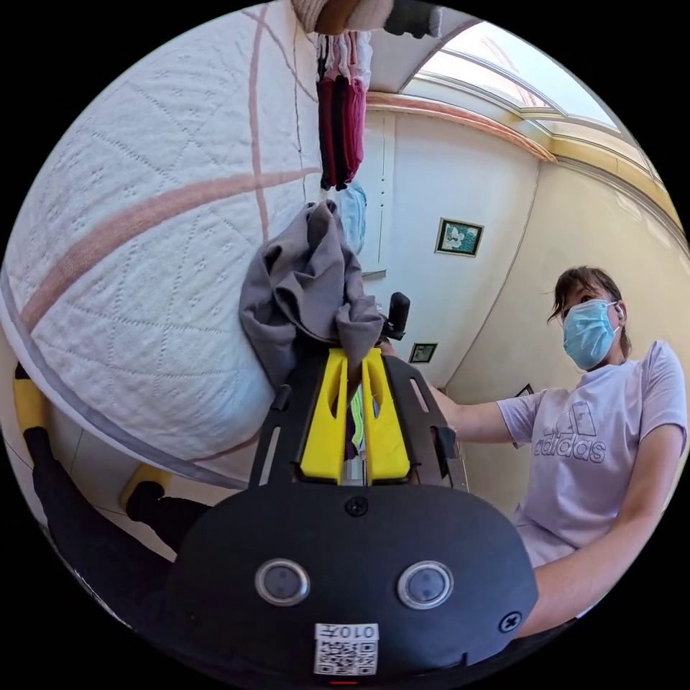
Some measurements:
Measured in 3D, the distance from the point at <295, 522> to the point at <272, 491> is 1.2 centimeters.
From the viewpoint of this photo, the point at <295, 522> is 4.2 centimeters away.
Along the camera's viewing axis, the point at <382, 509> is 4.5 centimeters out.
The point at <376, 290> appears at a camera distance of 218.8 centimeters.
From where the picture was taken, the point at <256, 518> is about 4.2 centimeters away.
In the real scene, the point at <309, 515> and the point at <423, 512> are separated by 3.2 centimeters, point to point.
